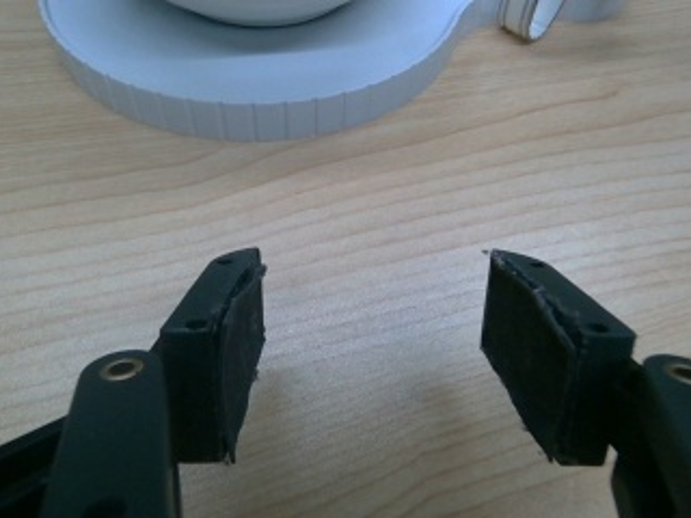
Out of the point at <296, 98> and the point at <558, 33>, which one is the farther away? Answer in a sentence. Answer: Given the point at <296, 98> and the point at <558, 33>, the farther one from the lens is the point at <558, 33>.
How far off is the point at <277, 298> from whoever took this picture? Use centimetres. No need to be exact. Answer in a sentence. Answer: By my estimate, the point at <277, 298> is 13 cm from the camera.
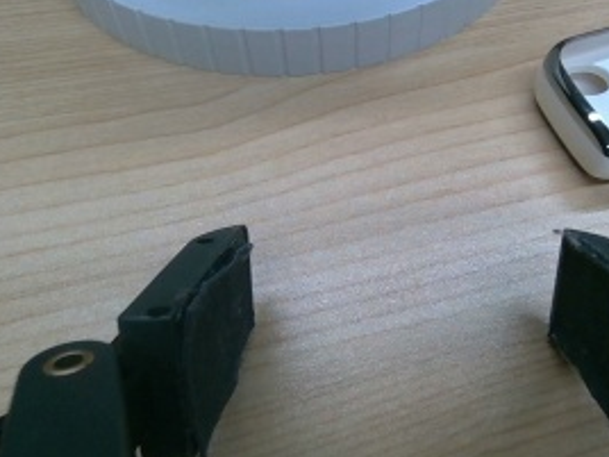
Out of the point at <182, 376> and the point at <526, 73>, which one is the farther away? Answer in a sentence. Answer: Given the point at <182, 376> and the point at <526, 73>, the farther one from the lens is the point at <526, 73>.
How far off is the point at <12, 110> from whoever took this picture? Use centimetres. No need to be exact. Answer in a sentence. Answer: By my estimate, the point at <12, 110> is 14 cm from the camera.
